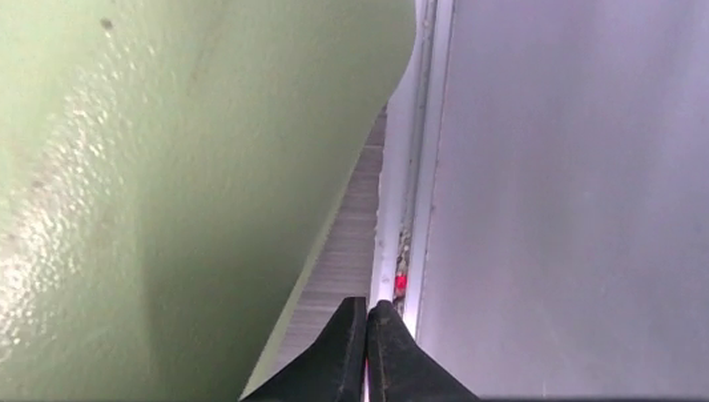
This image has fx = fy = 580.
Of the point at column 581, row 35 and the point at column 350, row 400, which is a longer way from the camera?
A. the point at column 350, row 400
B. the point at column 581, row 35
B
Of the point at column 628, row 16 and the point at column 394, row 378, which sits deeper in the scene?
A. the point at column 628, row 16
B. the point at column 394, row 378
A
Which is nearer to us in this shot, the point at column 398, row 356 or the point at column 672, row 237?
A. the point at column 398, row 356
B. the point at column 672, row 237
A
